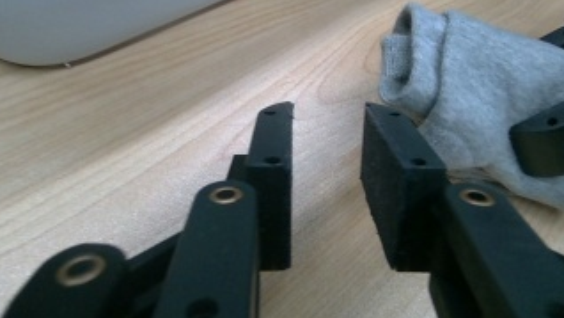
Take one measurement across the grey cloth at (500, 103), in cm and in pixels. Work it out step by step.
True span ≈ 4.3 cm
Edges: (477, 167), (525, 38)
Span in the image = √((525 − 477)² + (167 − 38)²) = 138 px
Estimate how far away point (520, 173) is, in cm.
12.3
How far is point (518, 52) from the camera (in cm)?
11.5
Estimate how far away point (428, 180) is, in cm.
7.0
